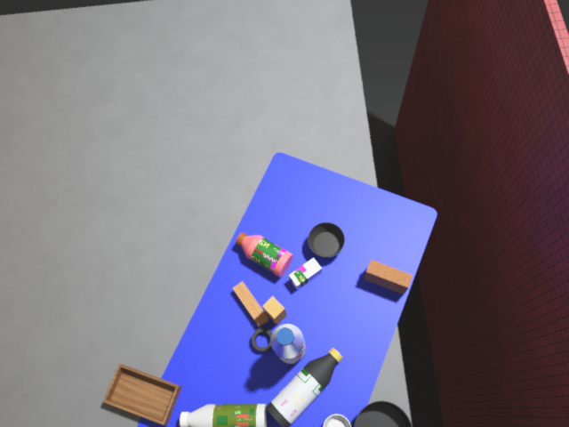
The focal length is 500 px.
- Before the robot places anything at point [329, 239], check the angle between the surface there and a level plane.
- 0°
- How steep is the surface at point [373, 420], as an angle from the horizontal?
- 0°
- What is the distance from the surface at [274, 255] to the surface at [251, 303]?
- 11 centimetres
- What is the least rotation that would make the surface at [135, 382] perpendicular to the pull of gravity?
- 0°
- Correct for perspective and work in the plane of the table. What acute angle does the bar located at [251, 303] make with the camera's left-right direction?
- 54°
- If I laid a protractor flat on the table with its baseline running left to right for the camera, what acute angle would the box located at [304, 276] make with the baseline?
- 35°
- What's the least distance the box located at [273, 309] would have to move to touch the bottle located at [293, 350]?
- 3 centimetres
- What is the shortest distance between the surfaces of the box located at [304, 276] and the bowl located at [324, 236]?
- 1 centimetre
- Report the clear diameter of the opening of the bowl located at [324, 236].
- 8 centimetres
